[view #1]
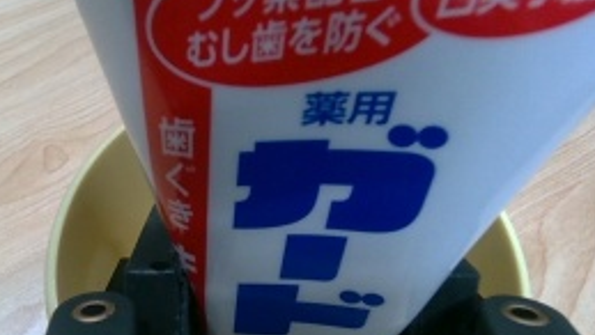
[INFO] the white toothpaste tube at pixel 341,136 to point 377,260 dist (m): 0.021
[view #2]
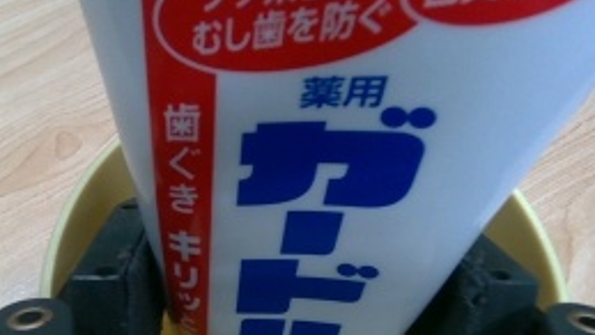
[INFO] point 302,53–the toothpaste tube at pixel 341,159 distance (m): 0.013
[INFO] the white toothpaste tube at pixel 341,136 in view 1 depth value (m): 0.050
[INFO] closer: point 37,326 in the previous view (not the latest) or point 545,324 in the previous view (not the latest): point 545,324 in the previous view (not the latest)
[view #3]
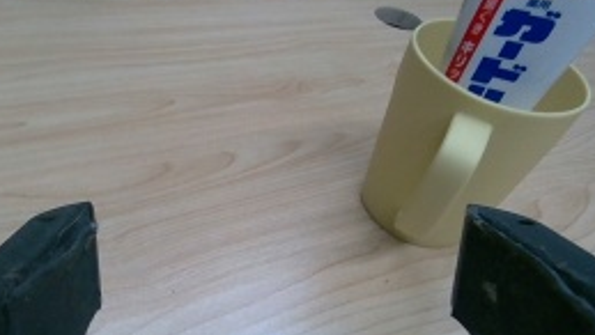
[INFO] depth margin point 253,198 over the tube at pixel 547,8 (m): 0.072
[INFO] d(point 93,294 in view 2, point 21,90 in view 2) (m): 0.194
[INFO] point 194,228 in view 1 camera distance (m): 0.061
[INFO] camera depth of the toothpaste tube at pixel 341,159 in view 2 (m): 0.053
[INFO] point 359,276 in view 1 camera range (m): 0.066
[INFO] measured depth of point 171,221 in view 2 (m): 0.060
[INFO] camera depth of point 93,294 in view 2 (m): 0.065
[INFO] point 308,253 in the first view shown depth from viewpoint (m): 0.062
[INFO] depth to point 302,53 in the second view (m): 0.044
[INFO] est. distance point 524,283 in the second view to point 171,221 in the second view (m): 0.050
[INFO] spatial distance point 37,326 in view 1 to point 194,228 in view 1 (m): 0.141
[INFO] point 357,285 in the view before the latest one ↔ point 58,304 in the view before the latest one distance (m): 0.041
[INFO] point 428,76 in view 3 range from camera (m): 0.239
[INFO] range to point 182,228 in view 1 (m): 0.062
